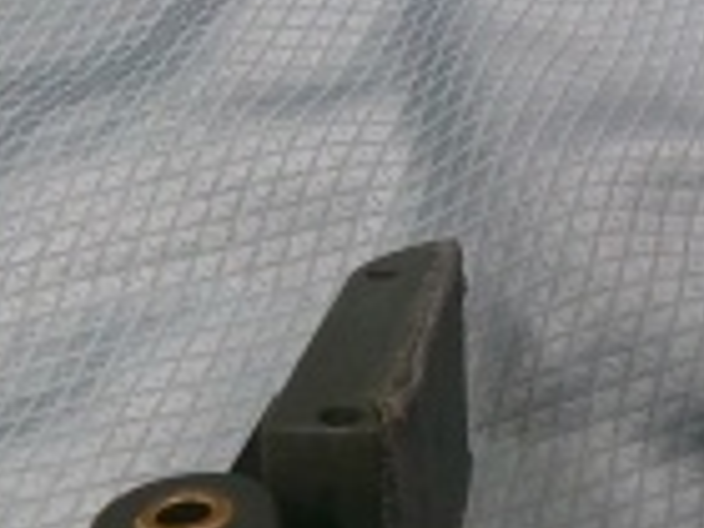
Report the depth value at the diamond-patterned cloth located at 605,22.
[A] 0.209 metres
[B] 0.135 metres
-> B
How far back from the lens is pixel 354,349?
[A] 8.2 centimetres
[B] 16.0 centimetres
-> A
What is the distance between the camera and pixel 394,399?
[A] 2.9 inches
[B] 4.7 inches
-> A
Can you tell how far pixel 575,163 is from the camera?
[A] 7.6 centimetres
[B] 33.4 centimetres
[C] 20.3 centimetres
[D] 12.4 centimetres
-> D
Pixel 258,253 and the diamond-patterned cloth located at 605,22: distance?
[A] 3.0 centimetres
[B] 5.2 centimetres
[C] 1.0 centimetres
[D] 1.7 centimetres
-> B
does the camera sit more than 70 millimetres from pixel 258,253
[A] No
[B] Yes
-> B
